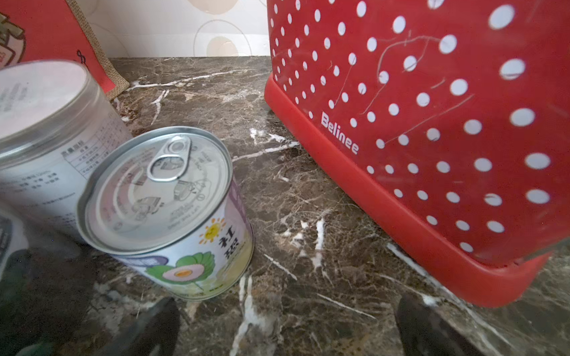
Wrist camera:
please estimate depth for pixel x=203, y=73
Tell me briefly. Maybe 33.8 centimetres.
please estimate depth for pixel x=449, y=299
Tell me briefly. Maybe 15.0 centimetres.
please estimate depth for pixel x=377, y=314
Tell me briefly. Maybe 14.7 centimetres.
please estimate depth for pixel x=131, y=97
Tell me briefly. Maybe 30.6 centimetres.
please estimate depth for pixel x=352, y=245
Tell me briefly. Maybe 17.5 centimetres.
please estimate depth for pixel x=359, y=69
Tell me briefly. Maybe 13.1 centimetres.
